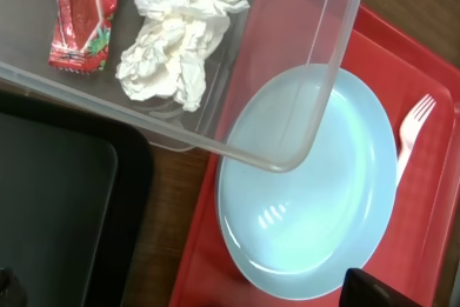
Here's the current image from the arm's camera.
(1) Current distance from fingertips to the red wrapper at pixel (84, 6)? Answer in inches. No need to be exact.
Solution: ~7 inches
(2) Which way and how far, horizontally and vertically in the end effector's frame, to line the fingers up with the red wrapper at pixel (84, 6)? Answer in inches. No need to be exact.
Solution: left 2 inches / up 2 inches
